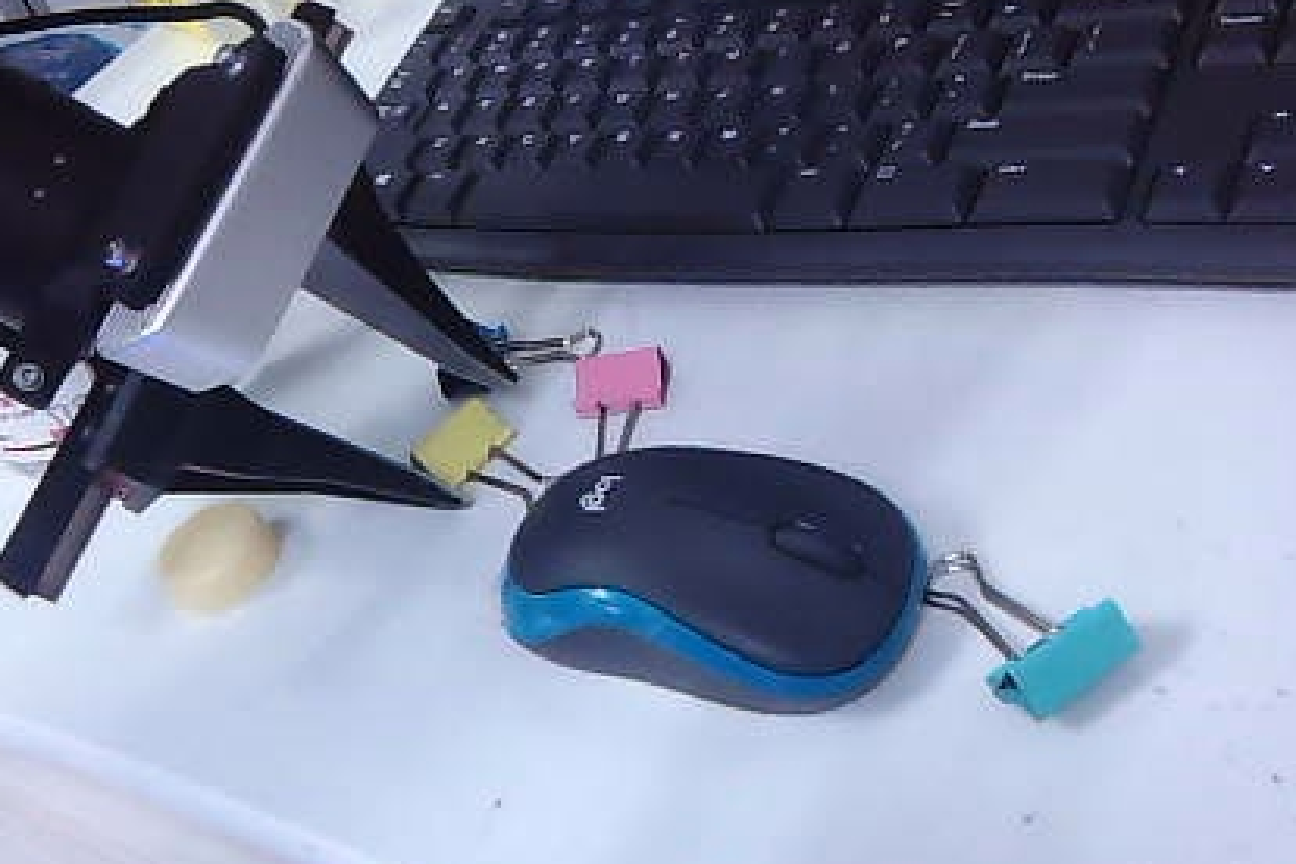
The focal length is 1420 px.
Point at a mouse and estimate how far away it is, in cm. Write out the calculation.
Location: (734, 577)
Edge pixels: (521, 526), (917, 619)
Size in pixels = sqrt((917 - 521)^2 + (619 - 526)^2) = 407 px
Physical size ≈ 8.9 cm
Distance = focal length * physical size / size in pixels = 1420 * 8.9 / 407 = 31.1 cm
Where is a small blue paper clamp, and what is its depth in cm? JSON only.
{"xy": [1037, 677], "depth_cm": 27.5}
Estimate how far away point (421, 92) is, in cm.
52.7
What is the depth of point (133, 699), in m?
0.38
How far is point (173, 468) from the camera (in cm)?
33.2
